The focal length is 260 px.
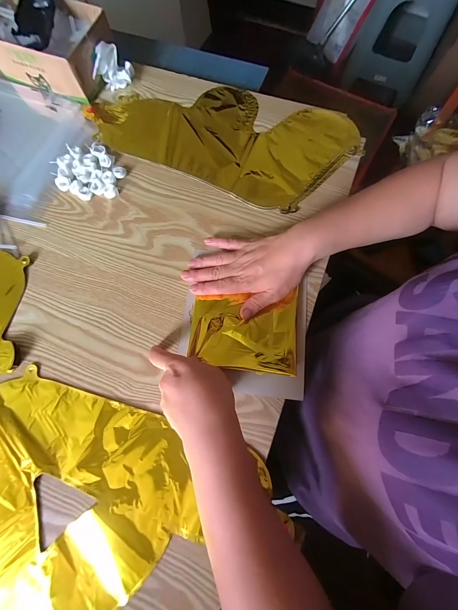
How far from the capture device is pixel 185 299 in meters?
0.37

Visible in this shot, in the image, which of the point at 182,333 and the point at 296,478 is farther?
the point at 296,478

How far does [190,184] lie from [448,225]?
35.7cm

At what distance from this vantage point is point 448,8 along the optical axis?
1269 mm

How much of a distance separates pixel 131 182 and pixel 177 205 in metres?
0.09

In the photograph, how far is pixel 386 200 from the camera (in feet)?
1.01

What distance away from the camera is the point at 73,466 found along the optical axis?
30.8cm

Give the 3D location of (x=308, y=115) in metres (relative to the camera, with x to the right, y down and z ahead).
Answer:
(0.137, -0.327, 0.451)

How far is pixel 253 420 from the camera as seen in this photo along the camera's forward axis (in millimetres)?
319

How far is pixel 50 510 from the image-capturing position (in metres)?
0.30

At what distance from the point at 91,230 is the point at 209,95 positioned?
322 mm

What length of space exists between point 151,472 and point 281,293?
267 millimetres

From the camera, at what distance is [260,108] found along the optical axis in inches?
18.05

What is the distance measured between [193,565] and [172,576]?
0.079ft

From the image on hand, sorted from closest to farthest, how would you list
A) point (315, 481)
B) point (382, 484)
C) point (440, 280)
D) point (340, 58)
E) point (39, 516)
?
point (382, 484) → point (440, 280) → point (39, 516) → point (315, 481) → point (340, 58)

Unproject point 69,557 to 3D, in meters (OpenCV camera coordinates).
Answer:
(-0.176, 0.277, 0.287)

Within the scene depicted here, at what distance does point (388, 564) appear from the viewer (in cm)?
20.0

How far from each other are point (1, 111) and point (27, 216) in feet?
0.77

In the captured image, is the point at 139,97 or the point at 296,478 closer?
the point at 296,478

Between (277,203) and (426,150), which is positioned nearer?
(277,203)

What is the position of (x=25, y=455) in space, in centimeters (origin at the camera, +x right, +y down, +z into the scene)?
(-24.5, 18.1, 31.4)

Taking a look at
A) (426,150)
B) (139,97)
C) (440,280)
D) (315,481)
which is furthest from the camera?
(426,150)

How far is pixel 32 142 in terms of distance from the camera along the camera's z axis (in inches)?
17.57
